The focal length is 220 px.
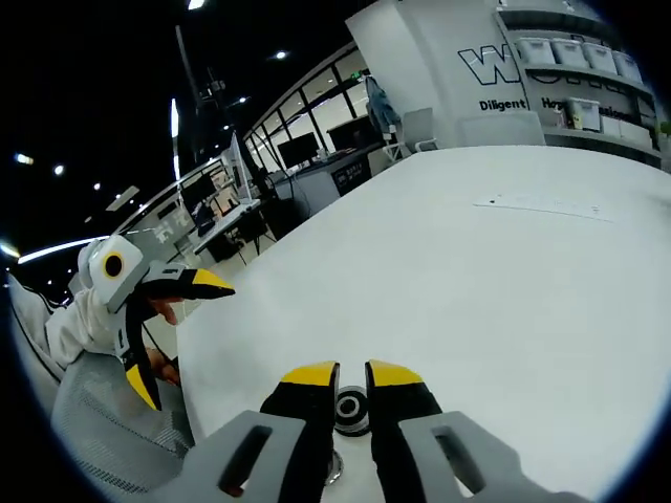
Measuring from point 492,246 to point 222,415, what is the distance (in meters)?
0.40

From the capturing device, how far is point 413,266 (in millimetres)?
287

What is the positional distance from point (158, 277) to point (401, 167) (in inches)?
33.07

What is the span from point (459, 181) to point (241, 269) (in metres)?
0.59

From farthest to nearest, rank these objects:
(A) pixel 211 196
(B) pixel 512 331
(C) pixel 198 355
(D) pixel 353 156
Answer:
1. (A) pixel 211 196
2. (D) pixel 353 156
3. (C) pixel 198 355
4. (B) pixel 512 331

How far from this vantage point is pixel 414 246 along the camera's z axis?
324 millimetres

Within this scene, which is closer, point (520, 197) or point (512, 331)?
point (512, 331)

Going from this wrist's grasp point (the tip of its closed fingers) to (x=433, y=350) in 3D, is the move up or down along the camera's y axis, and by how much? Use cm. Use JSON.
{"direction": "down", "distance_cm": 2.2}

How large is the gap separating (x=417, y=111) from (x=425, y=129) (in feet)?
0.69

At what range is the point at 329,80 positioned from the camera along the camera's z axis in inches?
114.80

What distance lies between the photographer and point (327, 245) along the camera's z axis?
1.455 ft

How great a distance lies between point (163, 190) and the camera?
3875 millimetres

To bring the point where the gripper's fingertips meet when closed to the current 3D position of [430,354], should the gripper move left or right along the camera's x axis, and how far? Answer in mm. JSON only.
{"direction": "right", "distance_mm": 71}

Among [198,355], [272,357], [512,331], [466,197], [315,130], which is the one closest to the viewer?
[512,331]

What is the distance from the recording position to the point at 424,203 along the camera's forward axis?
439 mm

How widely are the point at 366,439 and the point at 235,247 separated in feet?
13.13

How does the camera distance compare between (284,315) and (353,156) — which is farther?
(353,156)

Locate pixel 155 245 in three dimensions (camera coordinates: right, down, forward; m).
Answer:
(-4.284, -0.264, 3.621)

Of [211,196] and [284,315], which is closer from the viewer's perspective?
[284,315]

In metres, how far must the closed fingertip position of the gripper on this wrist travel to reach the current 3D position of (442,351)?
0.10

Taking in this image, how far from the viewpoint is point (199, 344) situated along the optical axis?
320 mm

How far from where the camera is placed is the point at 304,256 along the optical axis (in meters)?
0.45

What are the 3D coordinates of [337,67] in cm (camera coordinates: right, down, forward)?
(-15.1, -312.4, 265.5)

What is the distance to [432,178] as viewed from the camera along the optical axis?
0.56m

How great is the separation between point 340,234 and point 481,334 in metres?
0.35

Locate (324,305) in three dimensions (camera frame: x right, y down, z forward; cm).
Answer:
(-2.9, 6.4, 29.2)

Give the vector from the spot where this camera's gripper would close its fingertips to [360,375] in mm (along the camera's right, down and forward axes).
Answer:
(9, 47, 59)
